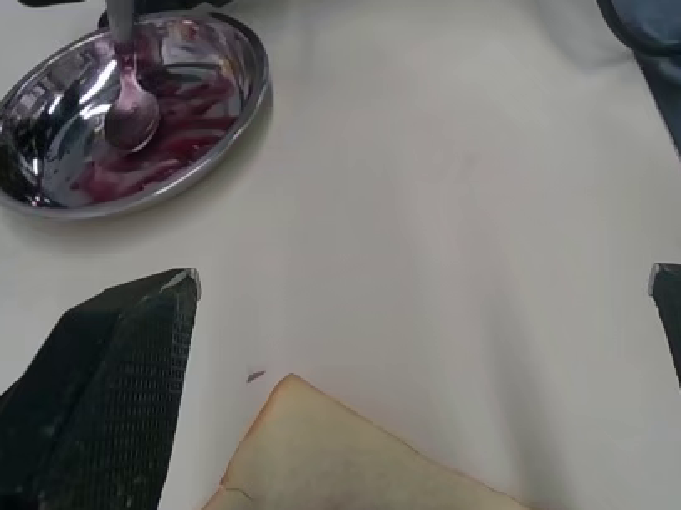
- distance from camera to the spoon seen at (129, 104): 32.6 centimeters
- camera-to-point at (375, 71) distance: 31.6 centimeters
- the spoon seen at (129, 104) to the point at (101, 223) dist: 6.7 centimeters
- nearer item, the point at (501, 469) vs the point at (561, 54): the point at (501, 469)
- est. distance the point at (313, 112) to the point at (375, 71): 3.8 centimeters
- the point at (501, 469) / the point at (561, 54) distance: 19.6 centimeters
